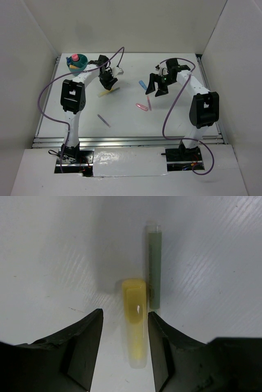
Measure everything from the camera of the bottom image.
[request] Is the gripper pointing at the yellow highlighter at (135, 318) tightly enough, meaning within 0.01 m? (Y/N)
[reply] N
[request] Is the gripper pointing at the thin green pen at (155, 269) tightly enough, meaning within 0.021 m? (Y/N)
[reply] N
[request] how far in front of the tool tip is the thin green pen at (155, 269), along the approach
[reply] Around 1.4 in forward.
